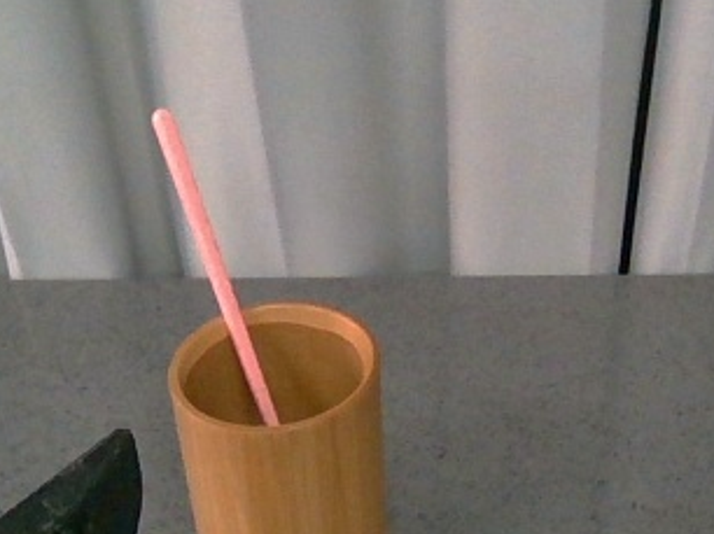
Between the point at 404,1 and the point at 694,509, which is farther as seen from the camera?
the point at 404,1

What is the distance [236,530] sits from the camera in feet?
1.18

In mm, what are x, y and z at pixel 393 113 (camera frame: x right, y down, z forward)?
(25, -104, 625)

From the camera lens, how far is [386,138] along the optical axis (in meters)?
0.63

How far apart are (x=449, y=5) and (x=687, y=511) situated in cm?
32.0

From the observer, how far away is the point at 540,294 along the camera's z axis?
0.62 metres

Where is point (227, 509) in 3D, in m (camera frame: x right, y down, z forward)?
(-0.048, 0.091, 0.356)

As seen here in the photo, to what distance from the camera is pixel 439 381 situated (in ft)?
1.82

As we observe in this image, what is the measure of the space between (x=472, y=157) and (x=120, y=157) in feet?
0.81

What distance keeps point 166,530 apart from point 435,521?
0.432 ft

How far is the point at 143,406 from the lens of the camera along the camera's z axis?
54.9 centimetres

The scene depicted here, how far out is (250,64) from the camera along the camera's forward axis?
1.865ft

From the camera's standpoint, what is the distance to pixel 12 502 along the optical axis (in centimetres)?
48.9

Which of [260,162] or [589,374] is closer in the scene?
[589,374]

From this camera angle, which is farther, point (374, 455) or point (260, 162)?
point (260, 162)

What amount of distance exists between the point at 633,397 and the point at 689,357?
56mm

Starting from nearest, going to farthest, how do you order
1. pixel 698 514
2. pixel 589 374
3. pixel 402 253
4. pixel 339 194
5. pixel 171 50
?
pixel 698 514, pixel 589 374, pixel 171 50, pixel 339 194, pixel 402 253

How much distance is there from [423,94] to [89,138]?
0.738ft

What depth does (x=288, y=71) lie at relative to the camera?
578 millimetres

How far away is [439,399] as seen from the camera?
1.769 ft

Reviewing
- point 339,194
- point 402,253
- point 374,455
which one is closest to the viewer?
point 374,455

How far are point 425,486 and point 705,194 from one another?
0.28 m

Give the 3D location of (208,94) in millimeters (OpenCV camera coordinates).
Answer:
(-93, -109, 594)
